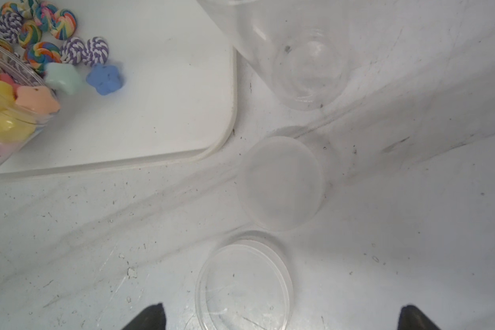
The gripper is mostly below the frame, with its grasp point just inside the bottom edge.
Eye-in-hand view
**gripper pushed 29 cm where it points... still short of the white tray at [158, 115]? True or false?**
false

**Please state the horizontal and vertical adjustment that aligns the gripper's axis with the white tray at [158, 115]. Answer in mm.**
left: 97 mm, up: 29 mm

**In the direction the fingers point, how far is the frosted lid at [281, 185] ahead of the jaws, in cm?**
about 8.8 cm

